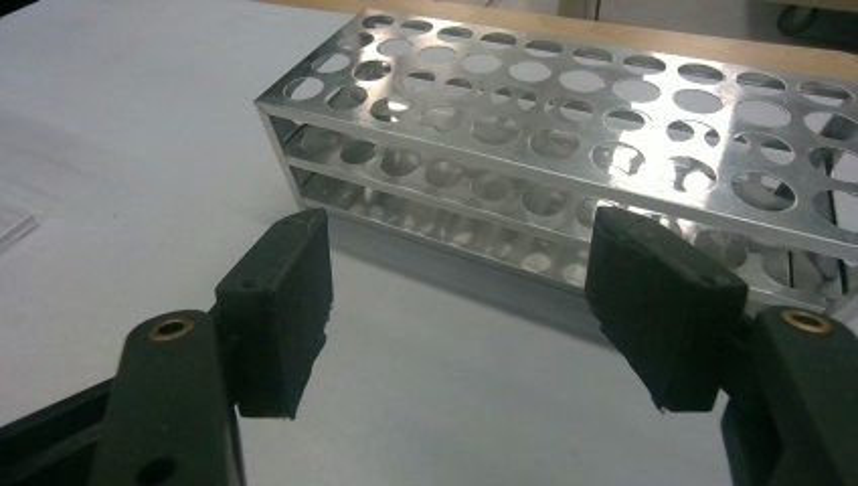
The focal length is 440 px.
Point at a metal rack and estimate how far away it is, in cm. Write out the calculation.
Pixel: (565, 130)
Endpoints: (261, 116), (830, 201)
Apparent span = sqrt((830 - 261)^2 + (201 - 116)^2) = 575 px
Actual span ≈ 22.3 cm
Depth = focal length * actual span / apparent span = 440 * 22.3 / 575 = 17.1 cm
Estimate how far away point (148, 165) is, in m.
0.29
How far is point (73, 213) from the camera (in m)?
0.27
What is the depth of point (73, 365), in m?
0.20
